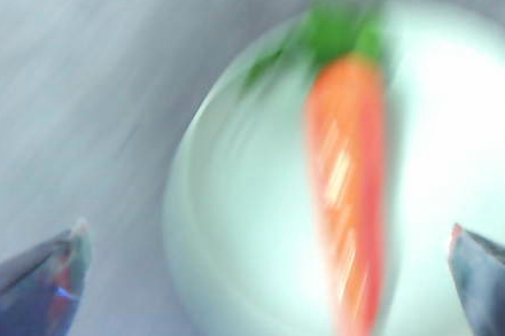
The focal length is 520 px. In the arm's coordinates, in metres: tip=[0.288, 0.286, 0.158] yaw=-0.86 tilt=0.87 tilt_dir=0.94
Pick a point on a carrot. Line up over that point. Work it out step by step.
Carrot: pixel (347, 175)
Spot straight below the gripper: (343, 315)
Error right in the picture ≈ 0.010 m
Error up in the picture ≈ 0.057 m
Picture right, in the arm's axes = (cos(yaw), sin(yaw)) = (cos(-0.86), sin(-0.86)) = (0.652, -0.758)
Picture up, in the arm's axes = (-sin(yaw), cos(yaw)) = (0.758, 0.652)
Move = error right × picture right + error up × picture up = 0.010 × (0.652, -0.758) + 0.057 × (0.758, 0.652) = (0.050, 0.030) m
Goal = tip + move = (0.288, 0.286) + (0.050, 0.030) = (0.338, 0.316) m
Length of the move = √(0.050² + 0.030²) = 0.058 m
Lined up to begin with (within 0.02 m)? 0.058 ≥ 0.02, so no
